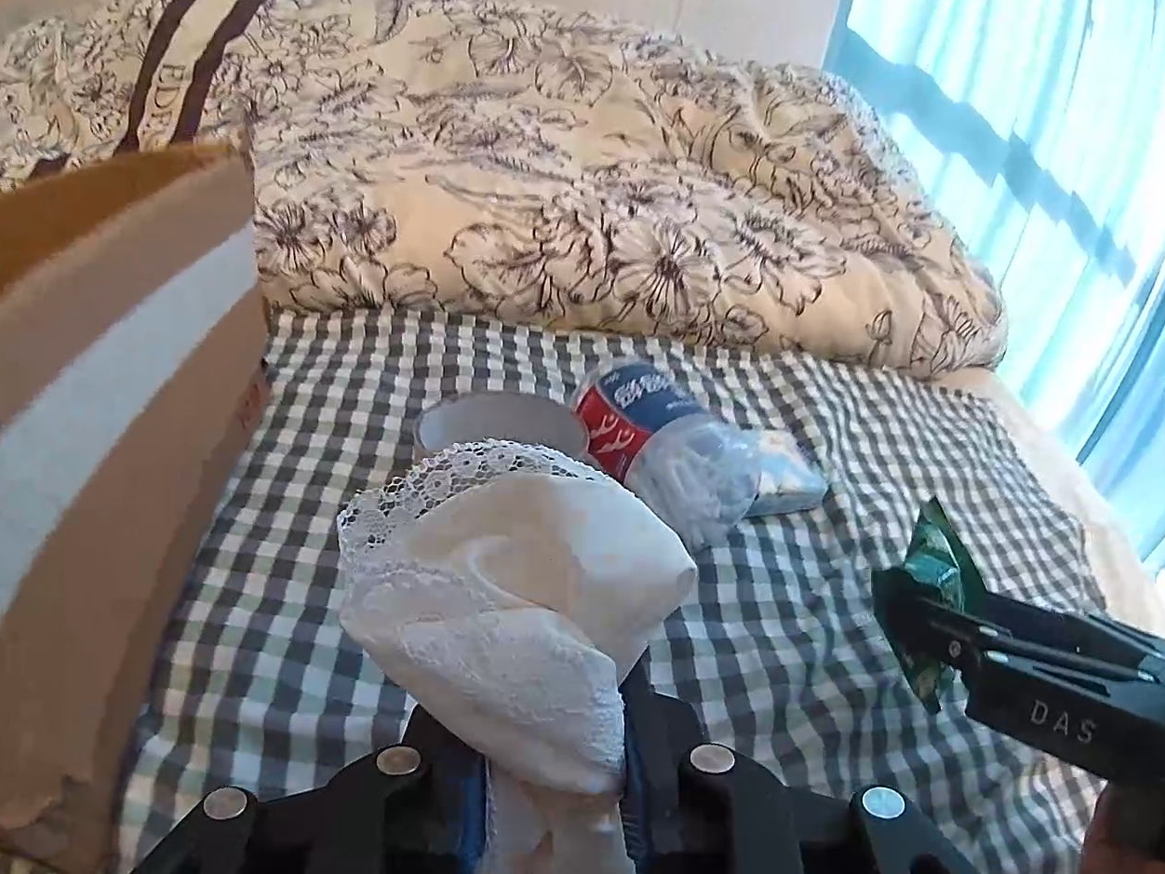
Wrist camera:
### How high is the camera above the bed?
It's 0.182 m up.

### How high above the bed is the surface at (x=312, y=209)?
Its height is 0.078 m.

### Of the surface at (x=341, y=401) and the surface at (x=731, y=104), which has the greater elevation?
The surface at (x=731, y=104) is higher.

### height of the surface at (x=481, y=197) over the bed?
It's 0.091 m up.

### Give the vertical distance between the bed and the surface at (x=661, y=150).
Its height is 0.134 m.

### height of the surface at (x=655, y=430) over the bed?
It's 0.051 m up.

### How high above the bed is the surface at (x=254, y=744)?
Its height is 0.000 m.

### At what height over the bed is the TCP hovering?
The drop is 0.069 m.

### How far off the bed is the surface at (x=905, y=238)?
It's 0.136 m up.

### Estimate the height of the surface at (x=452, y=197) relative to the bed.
Its height is 0.089 m.

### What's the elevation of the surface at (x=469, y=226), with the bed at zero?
It's 0.074 m up.

